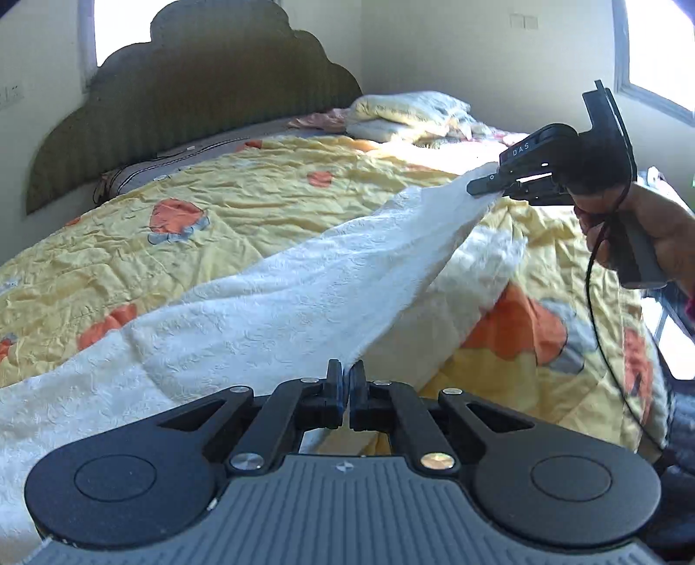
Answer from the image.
(1) What's the range from the camera to the quilt at pixel (261, 204)?
Solution: 46.6 cm
(2) Please estimate how far the headboard at pixel (196, 100) lies from the quilt at pixel (261, 204).
Solution: 121.2 cm
(3) For this image, determine the depth of the headboard at pixel (196, 100).
Solution: 121.4 cm
(4) What's the additional depth of the spot at (157, 110) compared with the spot at (528, 427)?
Solution: 102.6 cm
(5) Work out how far the spot at (239, 323) is from the camera's viewpoint.
Solution: 22.8 cm
(6) When you look at this picture and think about how far things are from the camera, which would you say is nearer, the spot at (321, 159) or the spot at (196, 207)?
Solution: The spot at (196, 207)
